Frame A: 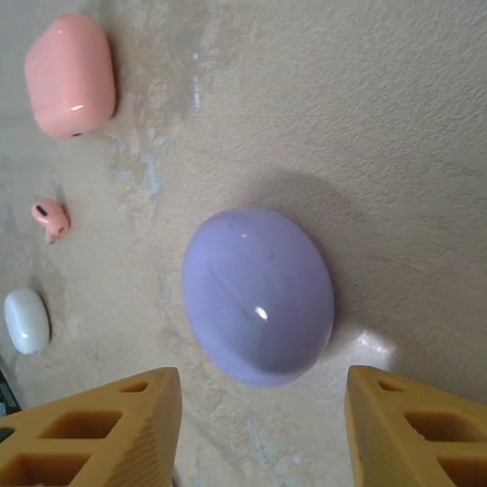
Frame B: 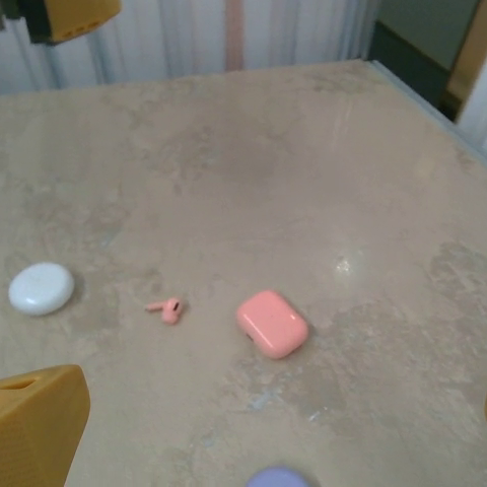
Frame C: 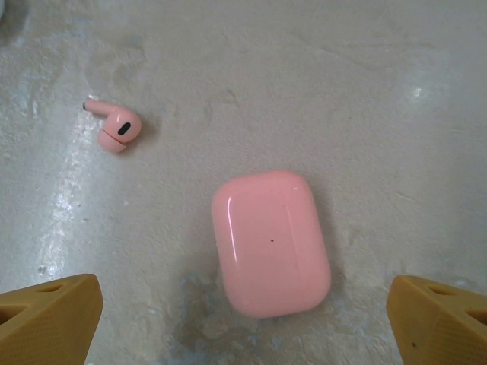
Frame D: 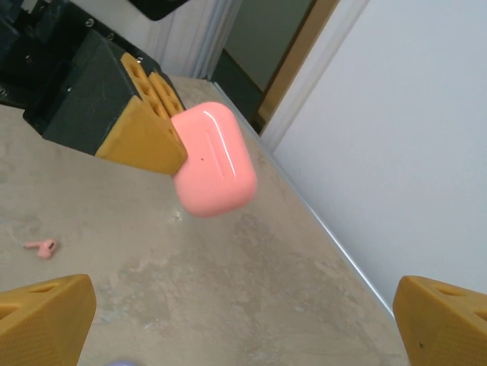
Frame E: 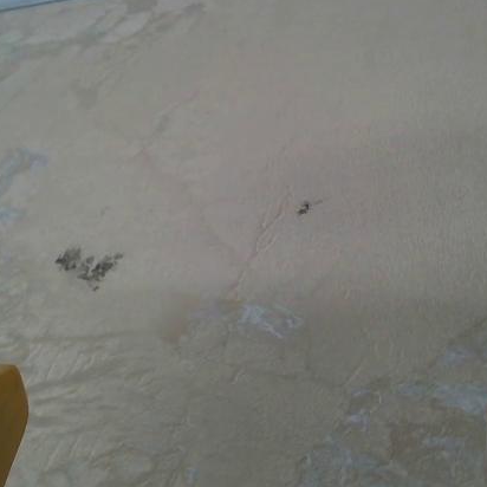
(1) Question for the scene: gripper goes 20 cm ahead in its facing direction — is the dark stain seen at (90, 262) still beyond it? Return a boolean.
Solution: false
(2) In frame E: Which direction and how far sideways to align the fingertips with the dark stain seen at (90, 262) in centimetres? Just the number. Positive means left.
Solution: 7.5
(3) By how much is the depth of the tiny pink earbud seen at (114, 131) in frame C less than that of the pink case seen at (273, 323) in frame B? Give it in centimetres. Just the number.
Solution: 19.4
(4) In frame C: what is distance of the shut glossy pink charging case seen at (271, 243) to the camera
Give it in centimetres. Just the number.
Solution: 11.9
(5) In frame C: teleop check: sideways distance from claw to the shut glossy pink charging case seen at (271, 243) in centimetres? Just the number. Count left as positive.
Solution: -1.1
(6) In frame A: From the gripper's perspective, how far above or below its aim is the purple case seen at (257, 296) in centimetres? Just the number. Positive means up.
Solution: 1.6
